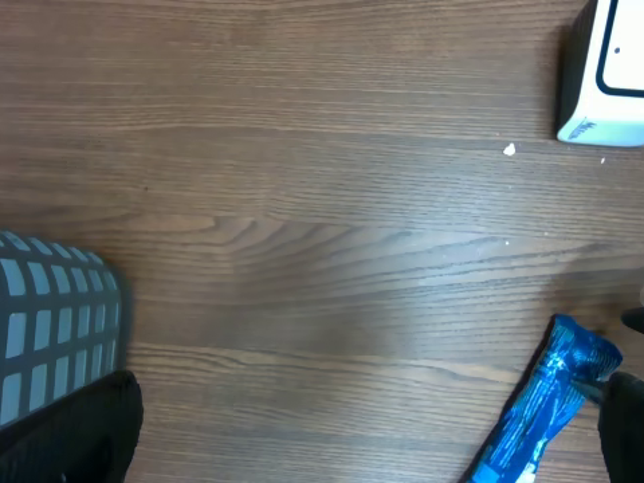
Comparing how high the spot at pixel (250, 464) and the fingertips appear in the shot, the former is lower.
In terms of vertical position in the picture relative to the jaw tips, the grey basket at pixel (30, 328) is further up.
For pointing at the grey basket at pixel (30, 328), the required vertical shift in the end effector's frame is down.
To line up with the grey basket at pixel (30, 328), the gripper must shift left.
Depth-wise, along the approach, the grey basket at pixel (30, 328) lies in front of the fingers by 13.6 cm.
